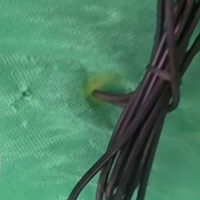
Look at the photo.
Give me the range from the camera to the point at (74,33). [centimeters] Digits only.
16.7
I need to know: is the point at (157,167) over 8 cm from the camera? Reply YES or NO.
YES.
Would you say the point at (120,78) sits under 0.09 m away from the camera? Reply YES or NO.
NO.
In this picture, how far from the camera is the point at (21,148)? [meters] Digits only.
0.177
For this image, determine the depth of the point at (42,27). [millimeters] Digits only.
165
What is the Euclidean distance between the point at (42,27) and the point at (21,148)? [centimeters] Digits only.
4.9
